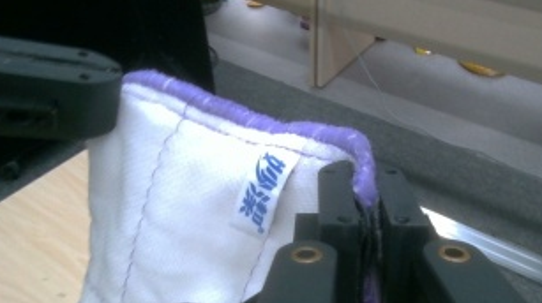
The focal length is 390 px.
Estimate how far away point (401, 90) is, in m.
1.841
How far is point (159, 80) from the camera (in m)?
0.133
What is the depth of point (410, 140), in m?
1.583
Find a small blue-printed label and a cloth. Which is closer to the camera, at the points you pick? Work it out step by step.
Small blue-printed label: at (271, 171), depth ≈ 10.2 cm
Cloth: at (203, 168), depth ≈ 12.9 cm
Depths: 10.2 < 12.9
Answer: small blue-printed label
